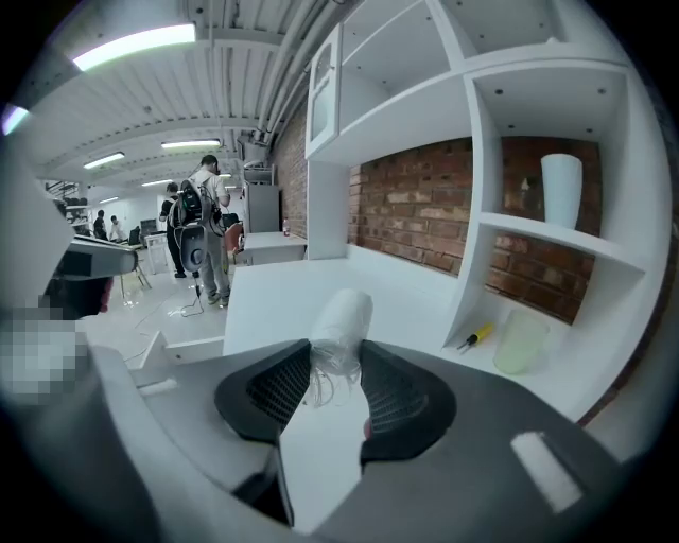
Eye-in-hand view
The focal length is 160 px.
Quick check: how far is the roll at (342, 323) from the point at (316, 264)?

690 mm.

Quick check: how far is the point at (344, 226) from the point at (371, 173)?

322 mm.

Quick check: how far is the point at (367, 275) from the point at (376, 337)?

381 mm.

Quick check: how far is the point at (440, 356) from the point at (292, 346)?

285 mm.

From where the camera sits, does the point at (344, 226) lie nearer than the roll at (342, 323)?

No.

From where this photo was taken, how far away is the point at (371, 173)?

761 mm.

